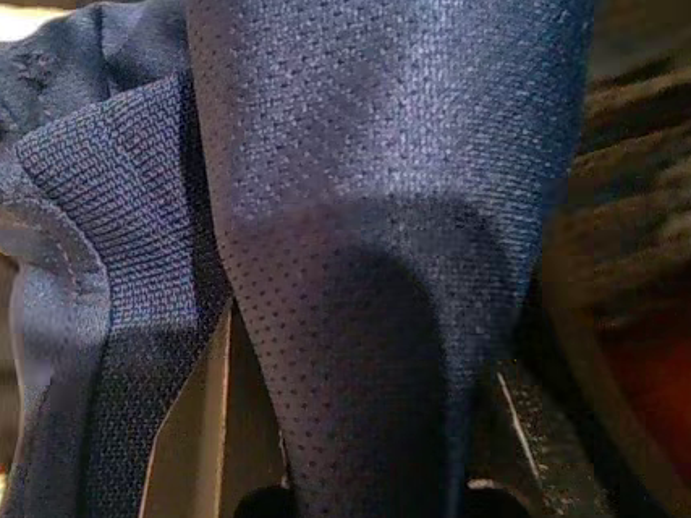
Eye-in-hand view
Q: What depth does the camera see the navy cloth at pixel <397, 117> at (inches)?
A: 2.9 inches.
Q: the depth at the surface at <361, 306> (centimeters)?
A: 7.4 centimeters.
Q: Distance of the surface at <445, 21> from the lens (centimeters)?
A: 7.5 centimeters.
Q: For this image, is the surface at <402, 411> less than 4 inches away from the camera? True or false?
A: True.
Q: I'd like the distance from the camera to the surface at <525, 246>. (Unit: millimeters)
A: 81 millimeters.
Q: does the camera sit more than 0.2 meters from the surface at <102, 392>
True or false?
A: False.
